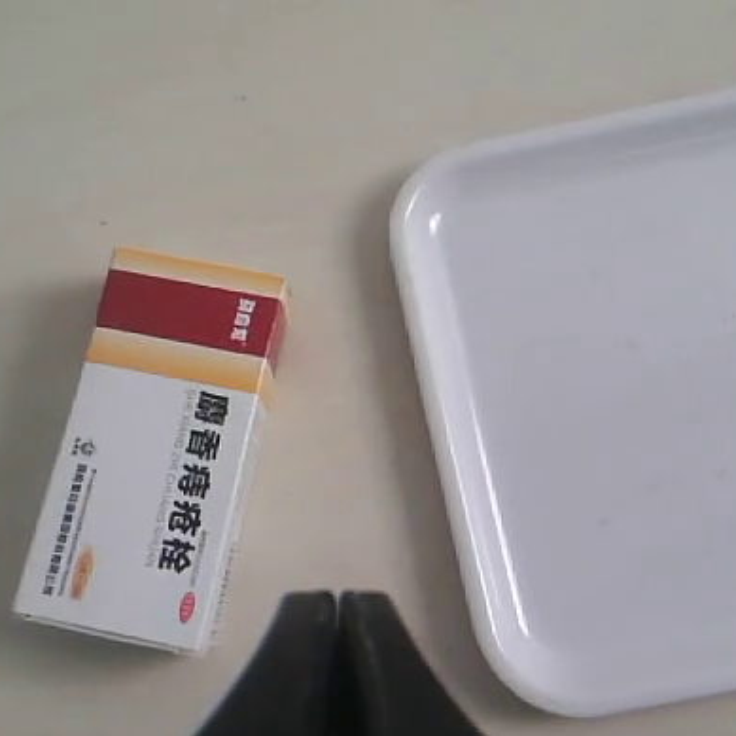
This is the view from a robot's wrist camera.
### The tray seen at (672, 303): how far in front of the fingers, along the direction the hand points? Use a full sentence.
The tray seen at (672, 303) lies ahead of the gripper tips, along the gripper axis, by 21.5 centimeters.

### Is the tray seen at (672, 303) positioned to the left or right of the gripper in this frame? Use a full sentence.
To bring the tool in line with the tray seen at (672, 303), nudge it right.

